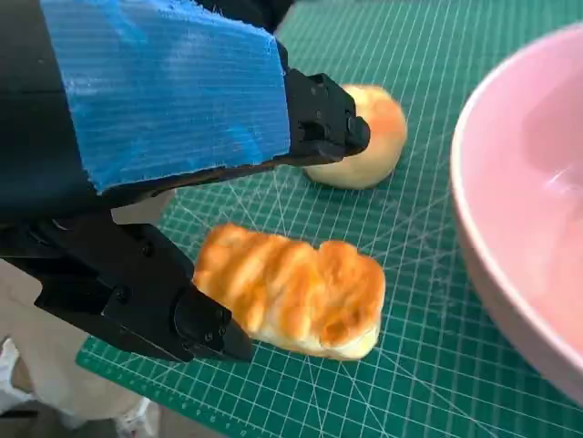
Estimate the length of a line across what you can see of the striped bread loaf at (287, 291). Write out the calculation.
Real span: about 5.8 cm
Endpoints: (279, 348), (296, 240)
Span in pixels = sqrt((296 - 279)^2 + (348 - 240)^2) = 109 px
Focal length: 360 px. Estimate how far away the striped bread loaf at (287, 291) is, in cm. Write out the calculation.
Depth = focal length * real span / span in pixels = 360 * 5.8 / 109 = 19.2 cm
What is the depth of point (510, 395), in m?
0.171
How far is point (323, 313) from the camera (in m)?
0.175
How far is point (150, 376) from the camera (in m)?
0.213
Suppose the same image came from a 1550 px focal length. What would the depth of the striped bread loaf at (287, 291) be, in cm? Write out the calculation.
Depth = focal length * real span / span in pixels = 1550 * 5.8 / 109 = 82.5 cm
